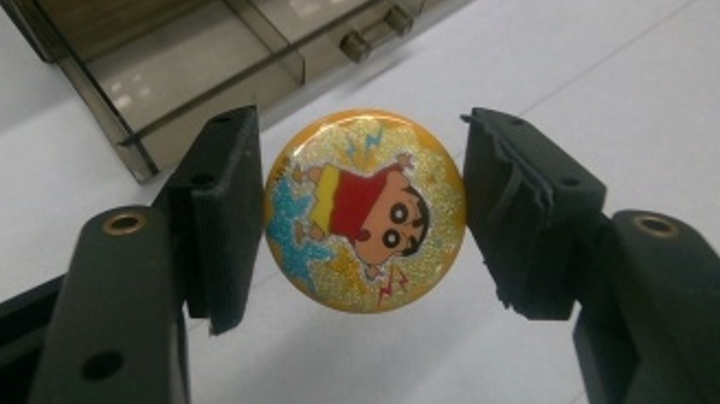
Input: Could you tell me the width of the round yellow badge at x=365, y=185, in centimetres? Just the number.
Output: 4.5
